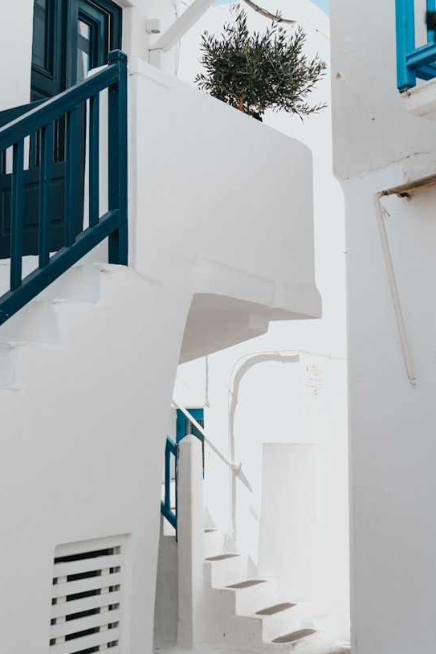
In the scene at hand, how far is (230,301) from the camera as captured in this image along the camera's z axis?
18.2ft

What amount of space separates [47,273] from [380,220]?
3307mm

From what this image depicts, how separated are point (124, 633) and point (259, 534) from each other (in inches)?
211

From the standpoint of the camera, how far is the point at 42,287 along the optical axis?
13.7 ft

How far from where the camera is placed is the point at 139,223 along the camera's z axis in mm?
4669

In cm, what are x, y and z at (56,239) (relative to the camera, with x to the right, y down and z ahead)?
(-92, -50, 511)

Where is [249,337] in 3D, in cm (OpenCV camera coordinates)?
(24, 8, 669)

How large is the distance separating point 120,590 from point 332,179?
36.5ft

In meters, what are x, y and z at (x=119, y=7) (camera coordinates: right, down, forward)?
(-0.80, -2.60, 7.40)

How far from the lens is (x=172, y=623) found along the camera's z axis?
27.9 ft

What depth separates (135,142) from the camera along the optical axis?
473 cm

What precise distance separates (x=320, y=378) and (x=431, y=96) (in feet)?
23.6

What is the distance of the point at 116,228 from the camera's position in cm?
462

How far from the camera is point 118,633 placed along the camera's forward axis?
439 cm

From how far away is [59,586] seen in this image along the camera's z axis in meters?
4.03

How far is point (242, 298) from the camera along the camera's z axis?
18.2ft

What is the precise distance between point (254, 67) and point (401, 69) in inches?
62.7

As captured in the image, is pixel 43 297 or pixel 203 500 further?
pixel 203 500

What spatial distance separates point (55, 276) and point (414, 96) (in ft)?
8.80
